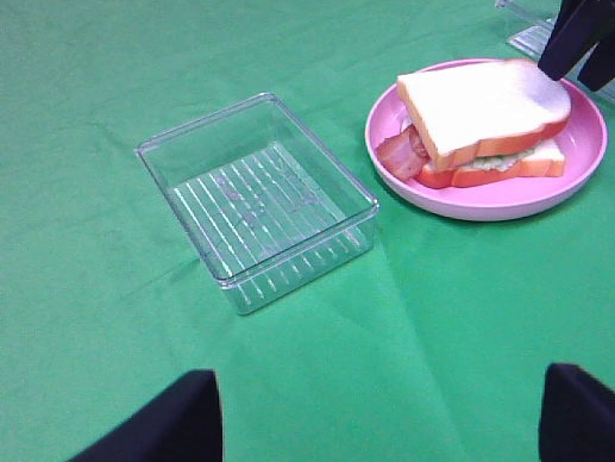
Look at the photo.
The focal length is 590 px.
I'm wondering how far the bent reddish-brown bacon strip at [402, 155] is from the plate at [519, 197]. Use millimetres. Answer: 106
Is the bent reddish-brown bacon strip more than 20mm wide, edge to edge? (yes/no) Answer: Yes
80mm wide hole, the sandwich pass or not
(yes/no) Answer: No
If I'm looking through this camera, how far away is the bent reddish-brown bacon strip (millimetres)? Answer: 508
